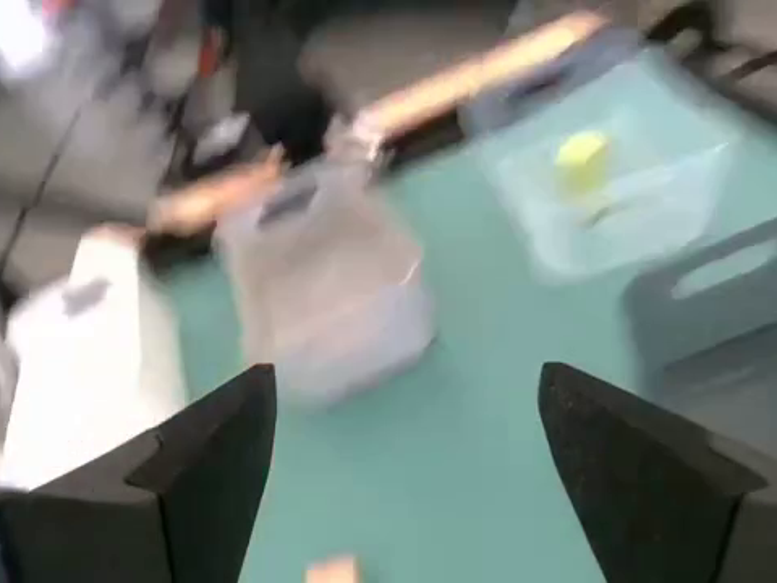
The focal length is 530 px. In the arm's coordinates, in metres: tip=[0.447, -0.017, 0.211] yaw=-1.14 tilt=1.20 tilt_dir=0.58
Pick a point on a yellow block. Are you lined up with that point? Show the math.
Yellow block: pixel (580, 156)
Spot straight below the gripper: below the image
Error right in the image ≈ 0.108 m
Error up in the image ≈ 0.275 m
Image right, in the arm's axes = (cos(yaw), sin(yaw)) = (cos(-1.14), sin(-1.14)) = (0.418, -0.909)
Image up, in the arm's axes = (-sin(yaw), cos(yaw)) = (0.909, 0.418)
Move = error right × image right + error up × image up = 0.108 × (0.418, -0.909) + 0.275 × (0.909, 0.418) = (0.295, 0.017) m
Goal = tip + move = (0.447, -0.017) + (0.295, 0.017) = (0.742, 0.000) m
Length of the move = √(0.295² + 0.017²) = 0.295 m
Lined up (within 0.02 m)? 0.295 ≥ 0.02, so no
